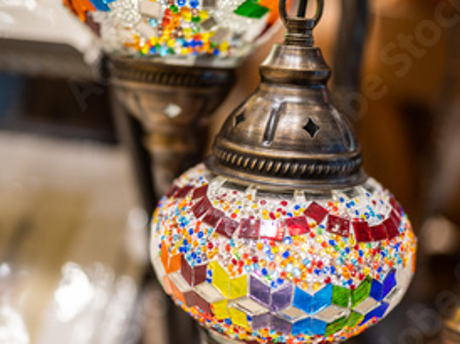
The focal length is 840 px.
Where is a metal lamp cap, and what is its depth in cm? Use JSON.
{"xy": [291, 125], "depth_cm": 41.5}
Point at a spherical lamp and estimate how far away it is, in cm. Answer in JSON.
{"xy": [282, 234], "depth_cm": 39.6}
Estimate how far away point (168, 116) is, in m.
0.523
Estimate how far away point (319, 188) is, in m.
0.411
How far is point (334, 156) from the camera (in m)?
0.417
